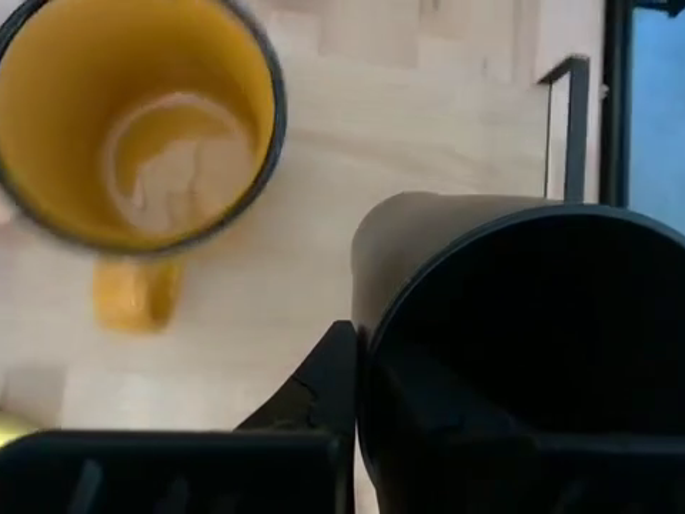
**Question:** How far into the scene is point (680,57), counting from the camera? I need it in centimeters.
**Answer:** 139.3

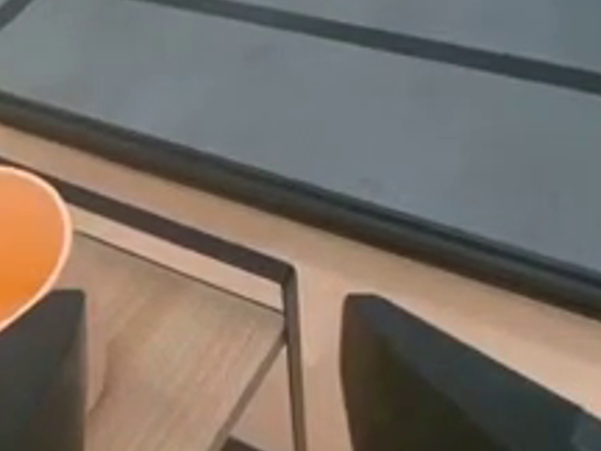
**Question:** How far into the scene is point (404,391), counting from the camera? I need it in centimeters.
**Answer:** 8.9

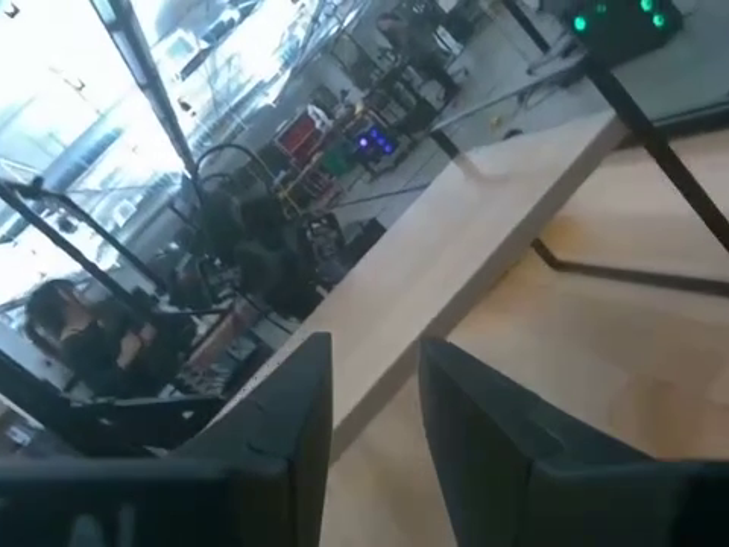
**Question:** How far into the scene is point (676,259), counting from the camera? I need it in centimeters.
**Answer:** 36.5

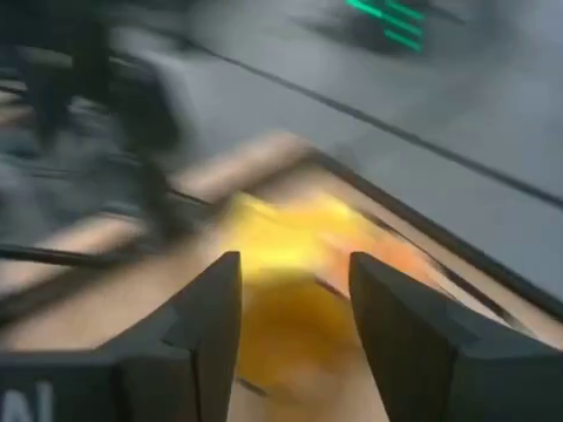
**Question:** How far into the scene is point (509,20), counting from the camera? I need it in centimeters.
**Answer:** 382.2

